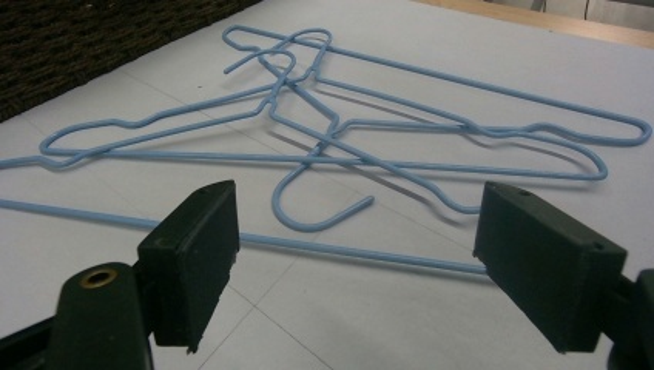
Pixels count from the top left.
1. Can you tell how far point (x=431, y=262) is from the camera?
17.8 cm
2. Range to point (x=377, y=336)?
15.7 cm
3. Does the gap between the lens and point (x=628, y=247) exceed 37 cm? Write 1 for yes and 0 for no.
0
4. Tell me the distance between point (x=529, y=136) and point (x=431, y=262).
13.4 cm
